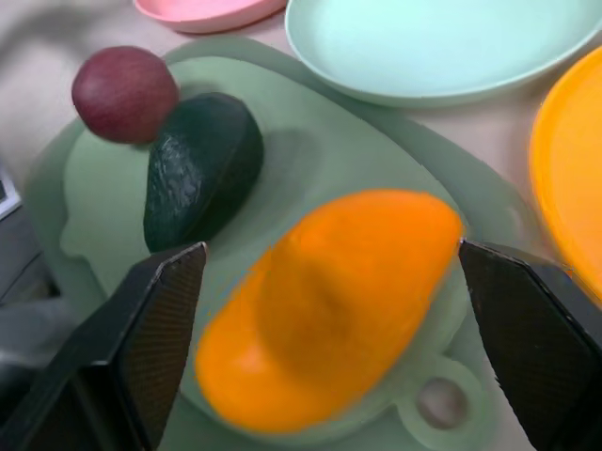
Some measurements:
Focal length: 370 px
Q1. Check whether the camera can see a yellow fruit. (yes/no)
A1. Yes

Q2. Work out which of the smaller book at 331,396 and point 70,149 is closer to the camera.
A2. Smaller book not visible

